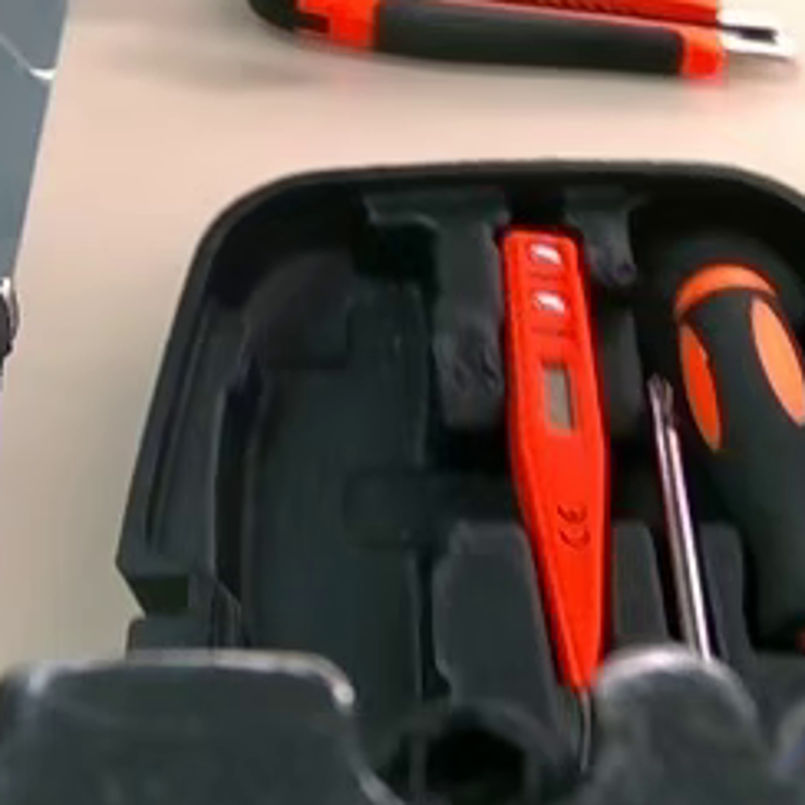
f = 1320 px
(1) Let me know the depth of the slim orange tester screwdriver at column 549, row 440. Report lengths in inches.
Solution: 9.8in
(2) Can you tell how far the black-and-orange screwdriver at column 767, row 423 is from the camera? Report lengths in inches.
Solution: 9.8in
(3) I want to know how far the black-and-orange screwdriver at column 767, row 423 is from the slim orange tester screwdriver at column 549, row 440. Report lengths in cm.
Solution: 4.1cm
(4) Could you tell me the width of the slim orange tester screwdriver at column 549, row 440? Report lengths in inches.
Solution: 0.7in
